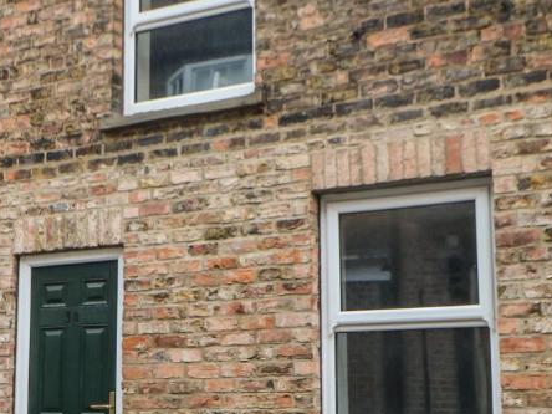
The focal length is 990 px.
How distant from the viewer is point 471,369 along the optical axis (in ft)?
20.1

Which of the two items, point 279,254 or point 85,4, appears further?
point 85,4

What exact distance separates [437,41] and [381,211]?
115 centimetres

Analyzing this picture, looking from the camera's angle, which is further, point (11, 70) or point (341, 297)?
point (11, 70)

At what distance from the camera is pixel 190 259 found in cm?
699

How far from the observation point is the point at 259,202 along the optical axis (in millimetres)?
6797

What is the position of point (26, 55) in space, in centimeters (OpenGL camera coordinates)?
(-203, 123, -802)

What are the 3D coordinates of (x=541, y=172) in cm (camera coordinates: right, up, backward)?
(158, 21, -594)

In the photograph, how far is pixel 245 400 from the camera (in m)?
6.59

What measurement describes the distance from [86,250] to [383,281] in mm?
2461

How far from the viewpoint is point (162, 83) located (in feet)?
25.4

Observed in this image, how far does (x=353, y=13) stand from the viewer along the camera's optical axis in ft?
22.1

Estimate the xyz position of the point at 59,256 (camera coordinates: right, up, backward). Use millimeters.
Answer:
(-1712, -393, -7721)

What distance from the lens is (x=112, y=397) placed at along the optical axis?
24.0 ft

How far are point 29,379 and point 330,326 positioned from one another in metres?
2.65

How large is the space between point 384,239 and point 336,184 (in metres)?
0.48

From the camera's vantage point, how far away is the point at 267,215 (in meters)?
6.74

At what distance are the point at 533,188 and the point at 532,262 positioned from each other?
45 centimetres

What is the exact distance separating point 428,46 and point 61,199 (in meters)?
3.07

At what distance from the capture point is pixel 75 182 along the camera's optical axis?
761 centimetres
